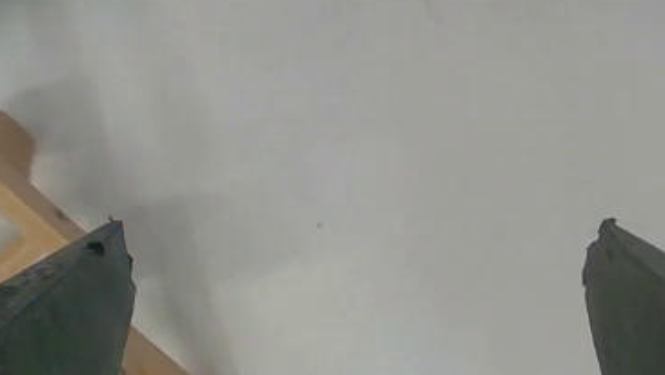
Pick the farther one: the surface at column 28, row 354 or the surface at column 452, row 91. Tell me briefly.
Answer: Probably the surface at column 452, row 91.
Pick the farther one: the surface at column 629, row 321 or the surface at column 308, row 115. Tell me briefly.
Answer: Probably the surface at column 308, row 115.
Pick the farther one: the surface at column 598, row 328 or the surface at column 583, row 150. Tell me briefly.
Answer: Probably the surface at column 583, row 150.
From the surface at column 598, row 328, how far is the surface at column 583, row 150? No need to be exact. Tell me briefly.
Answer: About 252 mm.
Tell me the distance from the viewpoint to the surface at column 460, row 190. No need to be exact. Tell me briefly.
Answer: Looks like 383 mm.
